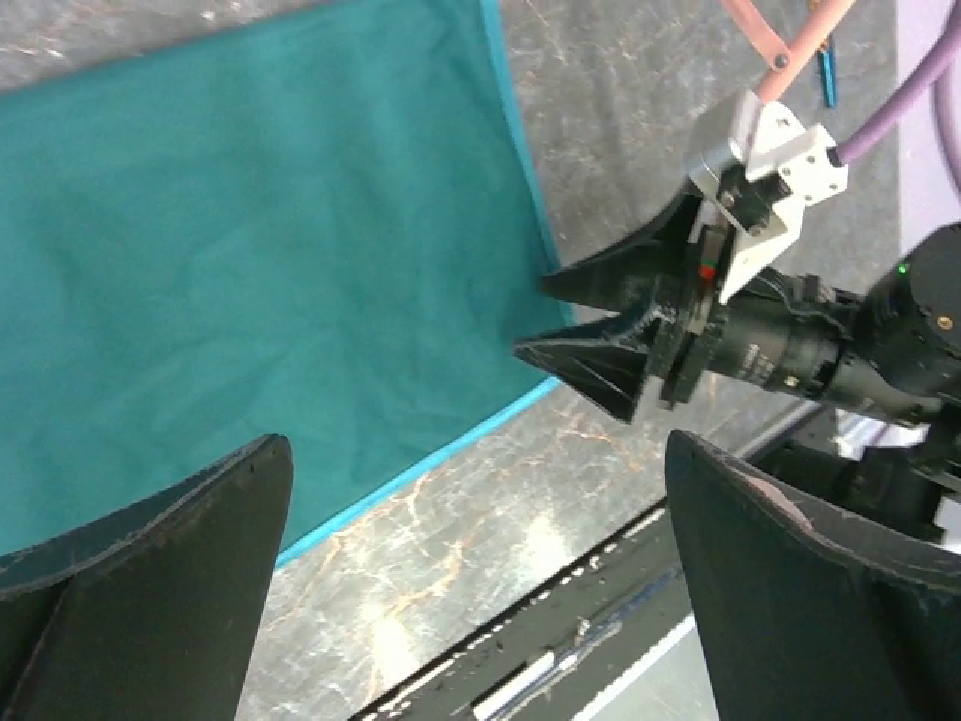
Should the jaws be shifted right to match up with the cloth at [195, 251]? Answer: No
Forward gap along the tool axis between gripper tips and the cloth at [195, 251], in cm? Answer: 14.5 centimeters
